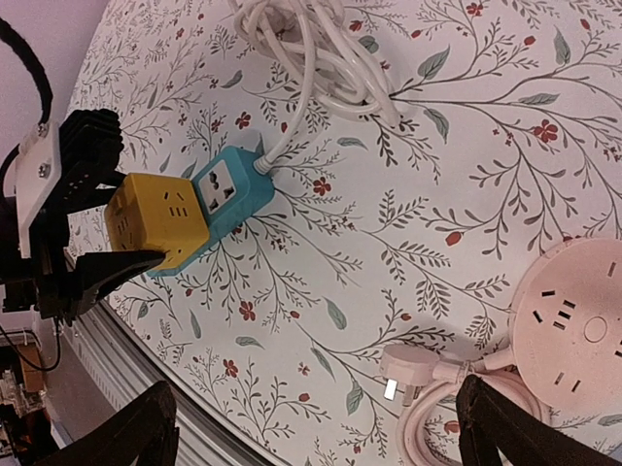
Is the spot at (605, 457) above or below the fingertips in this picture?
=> In the picture, the spot at (605, 457) is below the fingertips.
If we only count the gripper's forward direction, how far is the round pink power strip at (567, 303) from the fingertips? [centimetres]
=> 4.6 centimetres forward.
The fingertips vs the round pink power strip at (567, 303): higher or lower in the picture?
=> In the picture, the fingertips appear lower than the round pink power strip at (567, 303).
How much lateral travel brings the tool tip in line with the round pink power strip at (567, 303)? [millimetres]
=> 134 millimetres to the right to line up with the round pink power strip at (567, 303).
